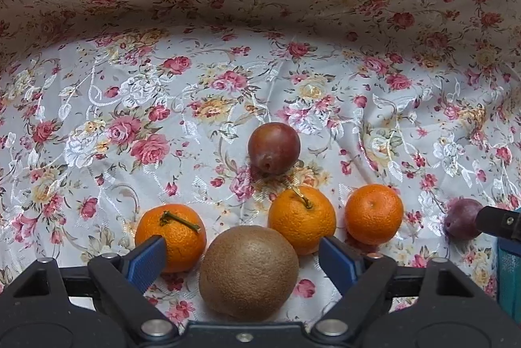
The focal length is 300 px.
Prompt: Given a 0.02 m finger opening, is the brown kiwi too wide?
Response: yep

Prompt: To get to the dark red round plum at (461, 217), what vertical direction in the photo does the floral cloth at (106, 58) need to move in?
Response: down

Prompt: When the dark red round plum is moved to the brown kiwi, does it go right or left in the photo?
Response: left

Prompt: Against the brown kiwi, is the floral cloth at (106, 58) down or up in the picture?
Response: up

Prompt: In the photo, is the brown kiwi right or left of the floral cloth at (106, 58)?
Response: right

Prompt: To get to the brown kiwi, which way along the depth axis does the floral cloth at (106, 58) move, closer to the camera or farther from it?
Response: closer

